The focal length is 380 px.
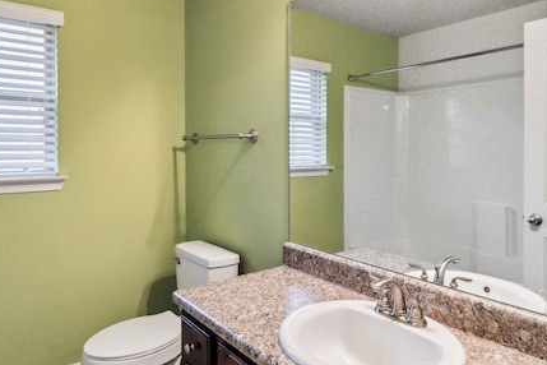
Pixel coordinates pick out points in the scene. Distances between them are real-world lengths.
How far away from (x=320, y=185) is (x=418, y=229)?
46 cm

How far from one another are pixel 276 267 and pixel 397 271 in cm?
60

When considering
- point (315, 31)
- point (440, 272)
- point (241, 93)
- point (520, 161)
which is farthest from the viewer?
point (241, 93)

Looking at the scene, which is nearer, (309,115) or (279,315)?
(279,315)

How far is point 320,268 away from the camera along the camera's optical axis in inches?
59.8

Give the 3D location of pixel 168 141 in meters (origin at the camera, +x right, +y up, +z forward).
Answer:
(-0.67, 0.26, 2.36)

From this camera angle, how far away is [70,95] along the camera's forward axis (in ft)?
6.43

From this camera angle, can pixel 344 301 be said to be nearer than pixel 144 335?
Yes

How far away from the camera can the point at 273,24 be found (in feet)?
5.71

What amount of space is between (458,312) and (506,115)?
548mm

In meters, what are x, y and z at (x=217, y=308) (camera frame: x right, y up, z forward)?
(-0.18, -0.38, 1.17)

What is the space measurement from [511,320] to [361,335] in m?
0.38

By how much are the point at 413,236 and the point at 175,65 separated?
1.78m

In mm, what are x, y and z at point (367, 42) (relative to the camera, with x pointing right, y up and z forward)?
(339, 509, 1388)

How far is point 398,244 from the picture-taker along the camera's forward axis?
1.35 metres

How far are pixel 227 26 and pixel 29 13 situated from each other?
996mm

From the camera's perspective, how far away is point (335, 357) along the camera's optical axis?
1.13 meters

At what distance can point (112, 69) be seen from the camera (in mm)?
2099

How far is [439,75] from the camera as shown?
120 centimetres

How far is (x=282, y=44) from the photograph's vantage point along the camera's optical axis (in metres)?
1.70

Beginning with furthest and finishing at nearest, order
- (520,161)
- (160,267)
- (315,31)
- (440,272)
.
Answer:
1. (160,267)
2. (315,31)
3. (440,272)
4. (520,161)

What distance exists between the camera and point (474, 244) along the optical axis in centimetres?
116

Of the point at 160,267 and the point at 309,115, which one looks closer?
the point at 309,115
